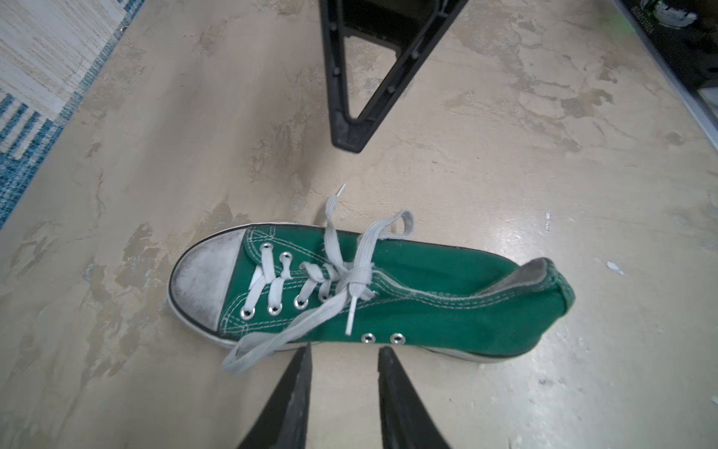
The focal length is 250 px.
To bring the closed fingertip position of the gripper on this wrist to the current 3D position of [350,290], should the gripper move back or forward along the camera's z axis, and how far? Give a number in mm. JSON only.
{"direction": "forward", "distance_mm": 46}

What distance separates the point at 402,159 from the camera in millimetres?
246

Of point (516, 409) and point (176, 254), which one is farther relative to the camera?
point (176, 254)

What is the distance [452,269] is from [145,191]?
31.6 centimetres

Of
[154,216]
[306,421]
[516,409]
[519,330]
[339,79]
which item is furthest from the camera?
[154,216]

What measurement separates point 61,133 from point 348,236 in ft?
1.430

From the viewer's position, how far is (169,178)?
278 mm

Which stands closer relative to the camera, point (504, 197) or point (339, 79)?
point (339, 79)

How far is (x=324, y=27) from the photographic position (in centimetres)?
10.3

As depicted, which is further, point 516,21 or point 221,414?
point 516,21

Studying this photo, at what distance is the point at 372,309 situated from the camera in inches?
5.99

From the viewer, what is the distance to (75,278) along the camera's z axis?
242 mm

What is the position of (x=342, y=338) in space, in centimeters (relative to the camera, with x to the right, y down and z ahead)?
(-0.2, 7.0, 15.4)

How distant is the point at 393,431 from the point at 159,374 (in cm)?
21.2

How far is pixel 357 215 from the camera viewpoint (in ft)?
0.747

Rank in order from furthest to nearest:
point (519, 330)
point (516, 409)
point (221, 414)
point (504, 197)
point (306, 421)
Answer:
point (504, 197) > point (221, 414) > point (516, 409) > point (519, 330) > point (306, 421)

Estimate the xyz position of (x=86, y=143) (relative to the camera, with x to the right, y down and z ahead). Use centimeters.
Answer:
(-33.5, -8.8, 32.4)

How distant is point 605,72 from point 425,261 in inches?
10.98

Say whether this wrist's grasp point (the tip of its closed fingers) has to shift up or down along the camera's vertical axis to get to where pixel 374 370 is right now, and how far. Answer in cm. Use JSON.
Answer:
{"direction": "down", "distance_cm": 5.1}

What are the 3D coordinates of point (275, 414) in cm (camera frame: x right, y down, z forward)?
(-1.8, 4.7, 6.3)

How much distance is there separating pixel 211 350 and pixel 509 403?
0.215m

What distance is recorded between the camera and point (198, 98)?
32.8 centimetres

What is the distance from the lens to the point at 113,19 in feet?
1.431

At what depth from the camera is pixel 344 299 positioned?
0.458 feet

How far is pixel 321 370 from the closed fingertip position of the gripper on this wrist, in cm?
10.4

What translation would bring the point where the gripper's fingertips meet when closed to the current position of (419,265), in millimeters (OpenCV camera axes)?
(50, -20, 74)
